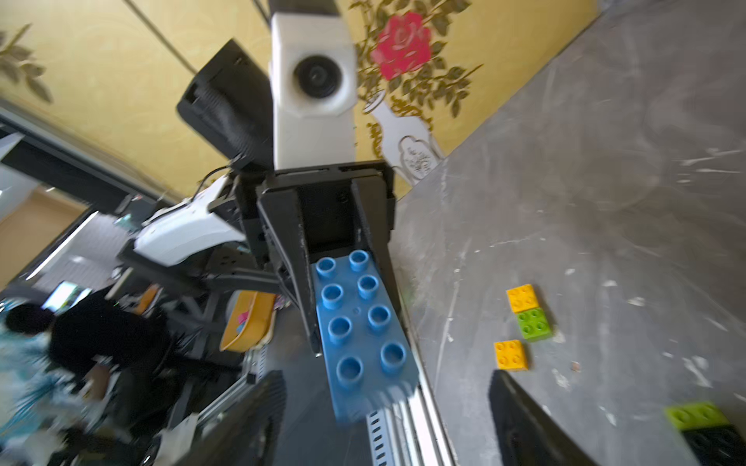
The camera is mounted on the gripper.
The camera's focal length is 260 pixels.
Is the yellow brick near (509, 350) sitting left or right of the fingertips?
right
What is the lateral distance, with direction, from the gripper tips to the green brick near (532, 319), in centimetres? Just the number. Count left as positive.
-19.7
How far must the end effector travel sideways and vertically to aim directly at the blue lego brick near (371, 367), in centimetres? Just the number. Use signs: + is left and down.
[0.4, -0.4]
The green brick near (532, 319): how far in front of the fingers, along the direction the hand points, in centimetres? Just the number.
20.3
With 40 centimeters more along my pointing direction, would I still be short of the yellow brick near (509, 350)?
no
